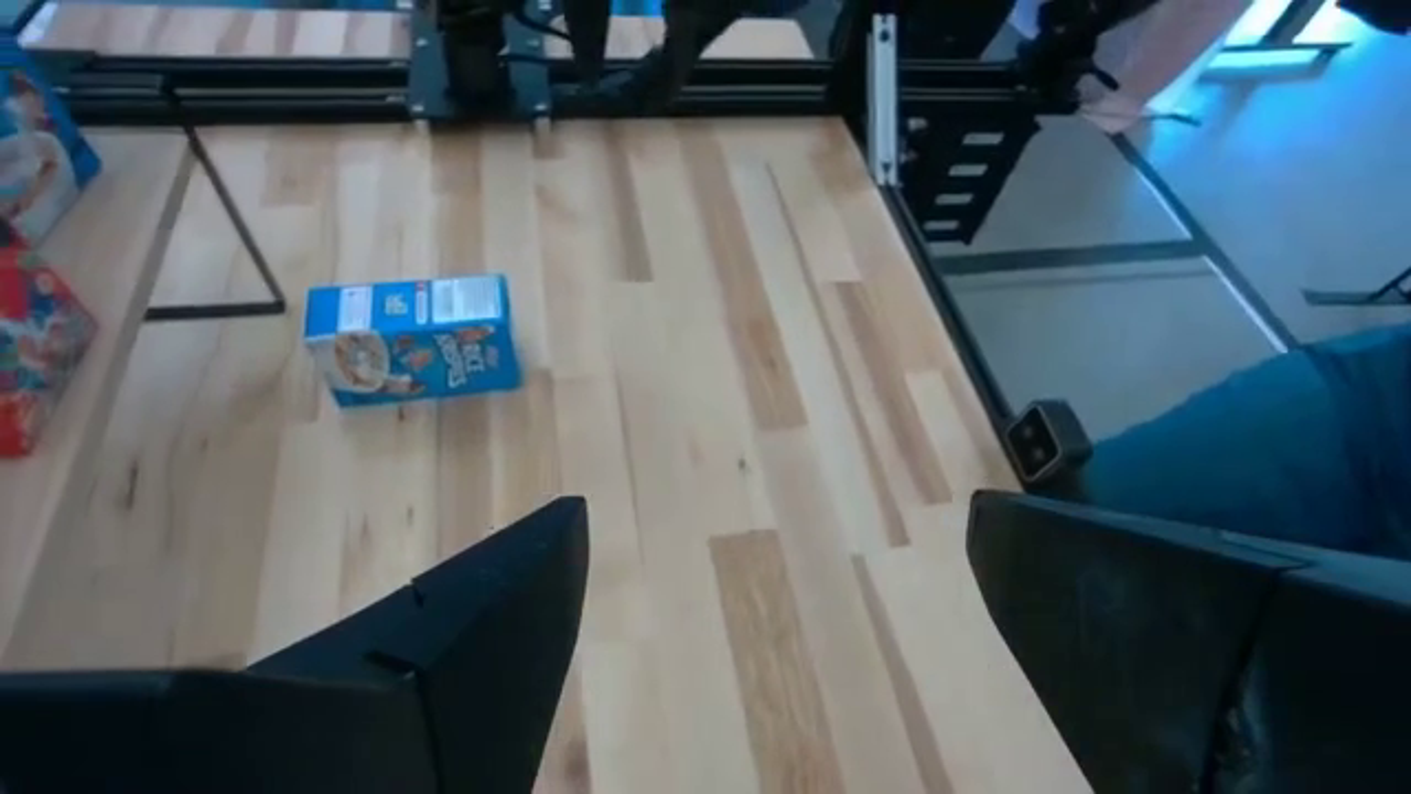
the box how wide
Measure in centimetres.

8

Can u tell how long the box is
Measure in centimetres.

12

